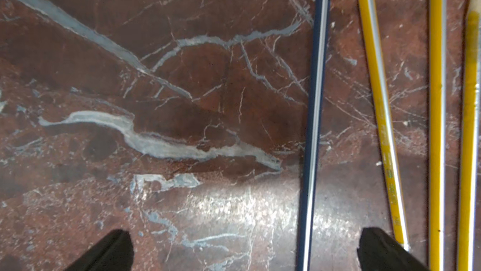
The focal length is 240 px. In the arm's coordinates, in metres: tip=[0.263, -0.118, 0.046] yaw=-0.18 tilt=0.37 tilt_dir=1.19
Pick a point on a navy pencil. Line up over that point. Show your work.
Navy pencil: pixel (312, 151)
Where the gripper would land: (239, 194)
Gap right in the image ≈ 0.040 m
Gap up in the image ≈ 0.022 m
Image right, in the arm's axes = (cos(yaw), sin(yaw)) = (cos(-0.18), sin(-0.18)) = (0.984, -0.179)
Image up, in the arm's axes = (-sin(yaw), cos(yaw)) = (0.179, 0.984)
Move = gap right · image right + gap up · image up = 0.040 · (0.984, -0.179) + 0.022 · (0.179, 0.984) = (0.043, 0.014) m
Target = tip + move = (0.263, -0.118) + (0.043, 0.014) = (0.306, -0.104) m
Distance to move = √(0.043² + 0.014²) = 0.045 m
Lined up already (within 0.02 m)? 0.045 ≥ 0.02, so no
